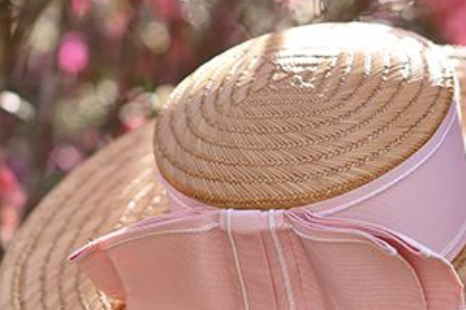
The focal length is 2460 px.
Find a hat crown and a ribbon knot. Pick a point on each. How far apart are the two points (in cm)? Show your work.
Hat crown: pixel (303, 113), depth ≈ 146.6 cm
Ribbon knot: pixel (303, 256), depth ≈ 141.9 cm
Gap across the image ≈ 7.7 cm
Depth gap = 146.6 − 141.9 = 4.7 cm
Distance = √(gap across the image² + depth gap²) = √(7.7² + 4.7²) = 9.0 cm
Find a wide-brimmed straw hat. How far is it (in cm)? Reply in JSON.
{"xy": [322, 239], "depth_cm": 140.3}
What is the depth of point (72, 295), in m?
1.535
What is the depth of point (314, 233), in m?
1.403
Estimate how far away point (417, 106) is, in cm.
146.6
